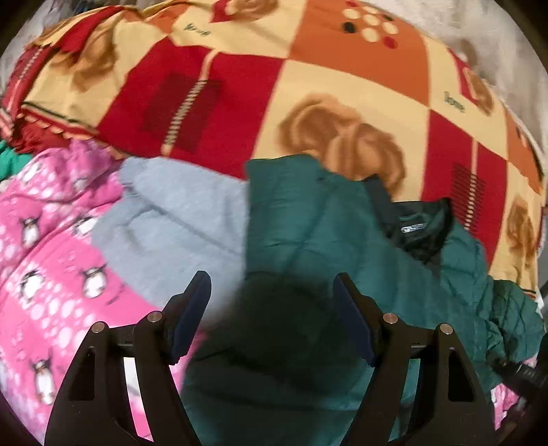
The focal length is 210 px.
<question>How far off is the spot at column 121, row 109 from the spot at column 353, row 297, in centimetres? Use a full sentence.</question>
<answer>Between the spot at column 353, row 297 and the spot at column 121, row 109, the distance is 37.5 centimetres.</answer>
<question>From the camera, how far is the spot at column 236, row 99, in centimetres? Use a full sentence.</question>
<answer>Measured from the camera, the spot at column 236, row 99 is 28.6 centimetres away.</answer>
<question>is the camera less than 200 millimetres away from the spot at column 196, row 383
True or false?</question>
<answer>true</answer>
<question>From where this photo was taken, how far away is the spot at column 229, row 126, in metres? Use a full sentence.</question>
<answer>The spot at column 229, row 126 has a depth from the camera of 0.290 metres.</answer>
